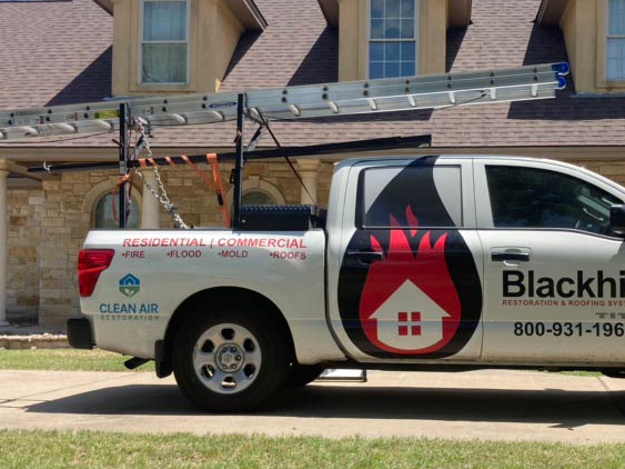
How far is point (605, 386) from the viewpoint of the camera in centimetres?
783

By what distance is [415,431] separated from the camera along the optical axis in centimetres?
536

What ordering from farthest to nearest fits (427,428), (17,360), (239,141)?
(17,360) → (239,141) → (427,428)

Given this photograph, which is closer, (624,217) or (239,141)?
(624,217)

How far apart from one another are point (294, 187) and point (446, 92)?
22.6ft

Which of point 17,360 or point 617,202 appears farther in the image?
point 17,360

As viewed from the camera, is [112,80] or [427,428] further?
[112,80]

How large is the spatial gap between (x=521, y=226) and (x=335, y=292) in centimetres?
153

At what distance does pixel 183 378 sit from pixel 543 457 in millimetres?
3057

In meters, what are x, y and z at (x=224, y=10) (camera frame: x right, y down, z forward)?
(-1.55, -4.00, 14.53)

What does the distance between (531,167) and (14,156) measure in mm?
10110

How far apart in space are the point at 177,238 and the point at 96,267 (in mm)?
693

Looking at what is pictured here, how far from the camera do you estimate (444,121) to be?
1283 cm

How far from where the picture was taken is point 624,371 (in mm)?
6099

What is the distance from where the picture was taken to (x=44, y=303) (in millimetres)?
14908

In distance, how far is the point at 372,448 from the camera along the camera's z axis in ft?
15.4

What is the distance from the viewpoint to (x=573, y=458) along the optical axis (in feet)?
14.2

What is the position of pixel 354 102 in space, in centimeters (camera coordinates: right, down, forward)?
(41, -127, 769)

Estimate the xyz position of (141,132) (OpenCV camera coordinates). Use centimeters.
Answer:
(-164, -98, 789)

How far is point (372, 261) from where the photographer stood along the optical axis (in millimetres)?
6085

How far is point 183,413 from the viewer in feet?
20.7

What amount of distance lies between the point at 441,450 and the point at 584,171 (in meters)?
2.78

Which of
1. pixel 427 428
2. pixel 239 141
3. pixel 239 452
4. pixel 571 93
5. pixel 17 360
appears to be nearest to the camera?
pixel 239 452
